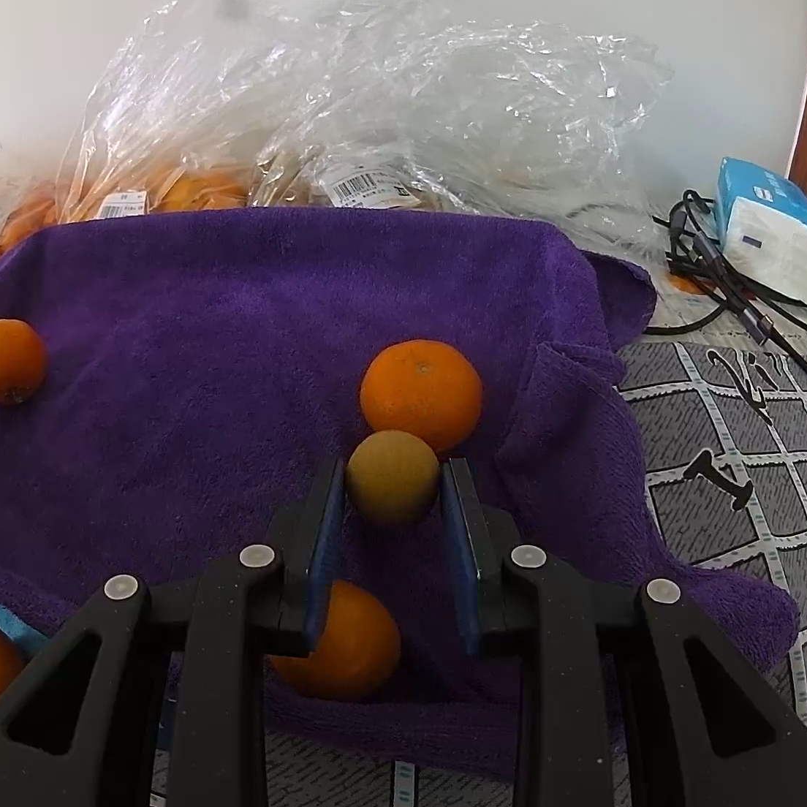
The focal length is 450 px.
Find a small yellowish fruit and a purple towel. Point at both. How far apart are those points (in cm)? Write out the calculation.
Small yellowish fruit: at (393, 476), depth ≈ 11.2 cm
Purple towel: at (238, 327), depth ≈ 20.0 cm
Difference across the image ≈ 8.4 cm
Depth difference = 20.0 - 11.2 = 8.8 cm
Straight-line distance = √(difference across the image² + depth difference²) = √(8.4² + 8.8²) = 12.2 cm
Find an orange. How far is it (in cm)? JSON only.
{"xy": [421, 392], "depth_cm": 13.9}
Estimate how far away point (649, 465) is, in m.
0.148
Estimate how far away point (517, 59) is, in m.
0.221
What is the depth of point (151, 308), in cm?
21.4
